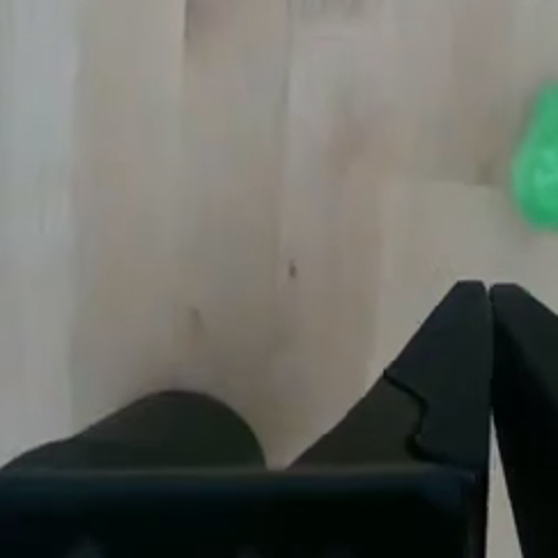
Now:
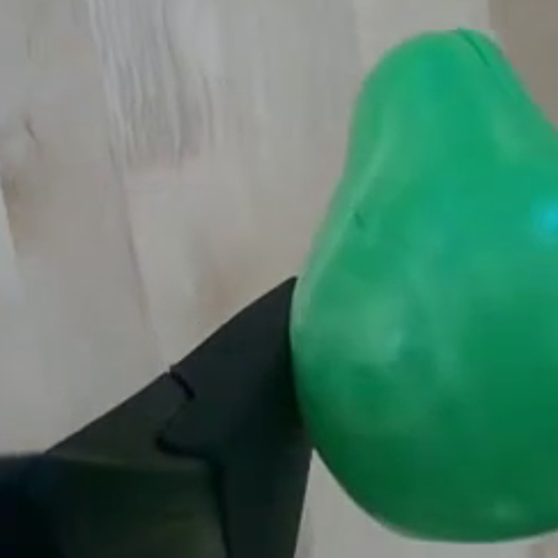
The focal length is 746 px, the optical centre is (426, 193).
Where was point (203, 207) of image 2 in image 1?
[356, 60]
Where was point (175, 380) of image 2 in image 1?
on the gripper
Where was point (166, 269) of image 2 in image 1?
[310, 108]
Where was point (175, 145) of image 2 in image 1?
[346, 2]
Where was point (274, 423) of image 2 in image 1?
on the gripper
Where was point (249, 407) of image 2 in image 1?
on the gripper
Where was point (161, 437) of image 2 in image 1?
on the gripper
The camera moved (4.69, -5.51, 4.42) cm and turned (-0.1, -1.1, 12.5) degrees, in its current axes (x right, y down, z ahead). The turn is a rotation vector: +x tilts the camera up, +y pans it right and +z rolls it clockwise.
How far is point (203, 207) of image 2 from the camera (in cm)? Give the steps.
Match in image 1: (356, 60)
Lens distortion: small
Without the rotation = (356, 60) rotated by (0.1, 1.1, -12.5) degrees = (343, 76)
Parallax in x = 343 − 203 = 140 px
Pixels from centre = 343 − 426 = -83 px
Depth = (focal length × move right − pixels from centre × move ahead) / parallax = (746 × 4.69 − (-83) × 4.42) / 140 = (3498.74 − (-366.86)) / 140 = 3865.6 / 140 = 27.6 cm
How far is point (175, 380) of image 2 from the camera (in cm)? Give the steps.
Match in image 1: it moves with the camera, so can't triangulate
Depth ≈ 7.5 cm
